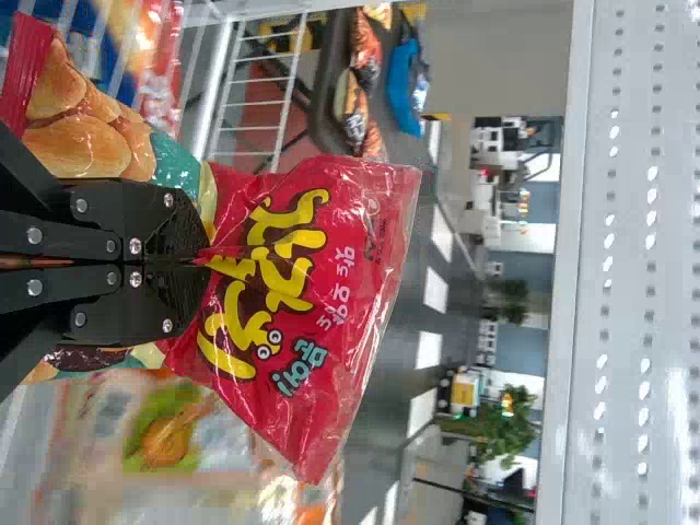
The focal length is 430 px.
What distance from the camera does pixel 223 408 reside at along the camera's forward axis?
0.30 metres

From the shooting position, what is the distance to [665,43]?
30.3 cm

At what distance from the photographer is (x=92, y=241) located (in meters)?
0.11

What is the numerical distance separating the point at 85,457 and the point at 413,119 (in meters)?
1.65

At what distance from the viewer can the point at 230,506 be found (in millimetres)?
288

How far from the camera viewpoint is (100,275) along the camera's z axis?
0.377ft

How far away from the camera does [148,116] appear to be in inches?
15.81

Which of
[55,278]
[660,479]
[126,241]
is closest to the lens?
[55,278]

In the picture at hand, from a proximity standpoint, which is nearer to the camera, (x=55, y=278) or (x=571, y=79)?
(x=55, y=278)

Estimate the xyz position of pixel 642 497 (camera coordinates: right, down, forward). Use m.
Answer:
(0.171, 0.141, 0.253)

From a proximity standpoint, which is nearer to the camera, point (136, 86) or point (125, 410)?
point (125, 410)

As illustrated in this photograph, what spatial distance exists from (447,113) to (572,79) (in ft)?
7.35

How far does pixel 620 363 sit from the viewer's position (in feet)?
0.89

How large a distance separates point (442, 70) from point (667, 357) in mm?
2097

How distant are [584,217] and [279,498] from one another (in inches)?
11.35

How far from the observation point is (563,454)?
10.71 inches

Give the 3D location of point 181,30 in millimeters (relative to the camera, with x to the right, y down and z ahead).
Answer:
(-172, -228, 422)

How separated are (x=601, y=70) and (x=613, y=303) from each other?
0.17 metres

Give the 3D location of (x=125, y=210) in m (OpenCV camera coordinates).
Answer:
(-0.067, -0.014, 0.125)

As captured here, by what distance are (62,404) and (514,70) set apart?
219.3 centimetres

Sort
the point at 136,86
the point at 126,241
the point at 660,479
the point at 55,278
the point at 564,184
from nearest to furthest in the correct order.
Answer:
the point at 55,278 < the point at 126,241 < the point at 660,479 < the point at 564,184 < the point at 136,86

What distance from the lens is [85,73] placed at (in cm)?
36.3

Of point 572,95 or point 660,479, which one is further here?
point 572,95
